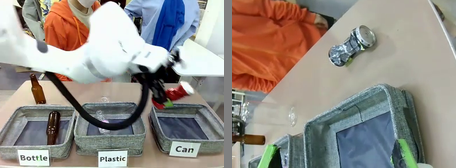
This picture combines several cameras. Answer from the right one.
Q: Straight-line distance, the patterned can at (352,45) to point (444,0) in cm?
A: 109.5 cm
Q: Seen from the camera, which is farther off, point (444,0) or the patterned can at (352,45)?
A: point (444,0)
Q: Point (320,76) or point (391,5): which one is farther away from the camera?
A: point (320,76)
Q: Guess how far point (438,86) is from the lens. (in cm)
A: 35.7 cm
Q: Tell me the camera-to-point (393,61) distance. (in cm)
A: 45.1 cm
